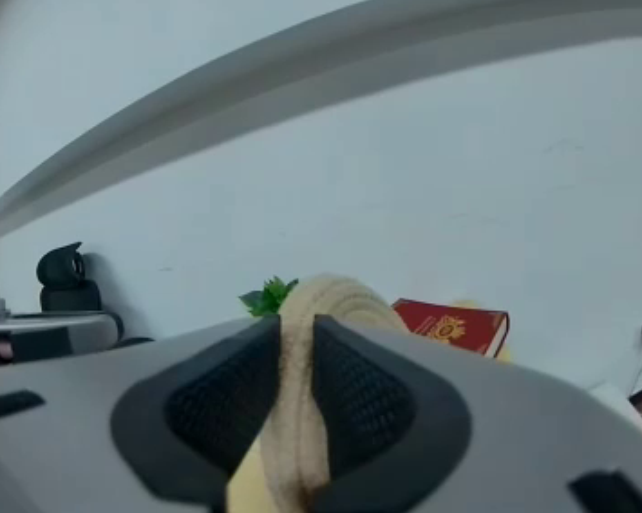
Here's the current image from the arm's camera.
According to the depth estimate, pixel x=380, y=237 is 716 mm from the camera.
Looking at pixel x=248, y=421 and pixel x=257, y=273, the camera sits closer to pixel x=248, y=421.
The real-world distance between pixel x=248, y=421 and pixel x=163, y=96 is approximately 808 mm.
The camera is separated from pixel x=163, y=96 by 591 mm.
